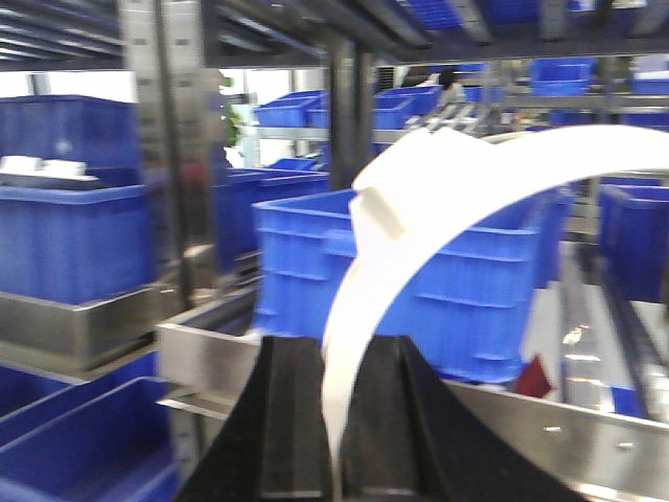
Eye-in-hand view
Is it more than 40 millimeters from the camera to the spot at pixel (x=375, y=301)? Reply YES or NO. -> YES
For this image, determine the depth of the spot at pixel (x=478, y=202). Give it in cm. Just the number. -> 10
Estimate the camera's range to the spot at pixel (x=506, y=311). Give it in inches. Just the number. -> 21
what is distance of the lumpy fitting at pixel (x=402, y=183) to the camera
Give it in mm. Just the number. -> 117
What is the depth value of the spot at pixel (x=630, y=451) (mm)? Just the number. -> 479
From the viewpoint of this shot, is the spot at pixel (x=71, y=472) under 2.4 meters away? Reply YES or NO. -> YES
